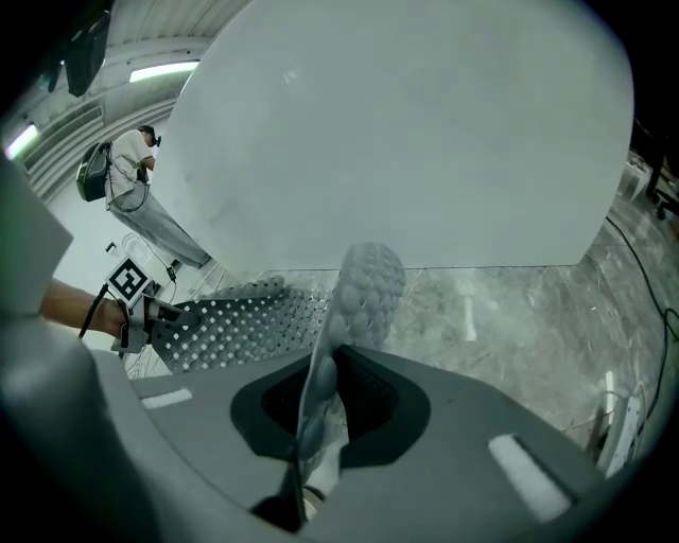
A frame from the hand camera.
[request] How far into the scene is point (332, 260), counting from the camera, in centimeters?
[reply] 43.5cm
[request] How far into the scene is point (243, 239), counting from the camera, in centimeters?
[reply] 49.3cm
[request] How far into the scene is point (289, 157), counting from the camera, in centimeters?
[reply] 24.8cm
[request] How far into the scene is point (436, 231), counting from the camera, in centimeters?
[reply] 27.1cm
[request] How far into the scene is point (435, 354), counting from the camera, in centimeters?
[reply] 22.8cm
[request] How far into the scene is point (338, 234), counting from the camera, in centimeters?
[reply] 35.9cm
